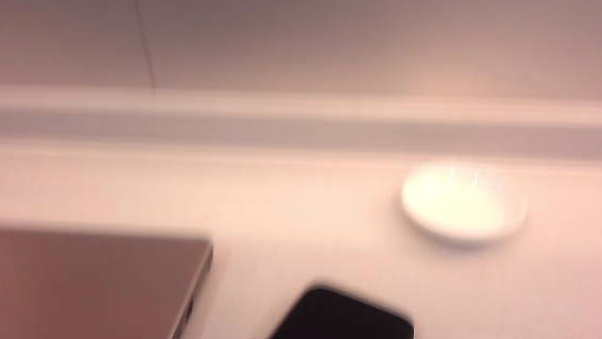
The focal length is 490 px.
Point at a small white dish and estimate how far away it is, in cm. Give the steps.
Position in the image: (462, 202)
Edges: (401, 196), (527, 209)
Size in pixels = √((527 - 401)² + (209 - 196)²) = 127 px
Real size ≈ 10.5 cm
Depth = focal length · real size / size in pixels = 490 · 10.5 / 127 = 40.5 cm
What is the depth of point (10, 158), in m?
0.537
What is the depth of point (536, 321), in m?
0.335
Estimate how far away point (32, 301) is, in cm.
33.1
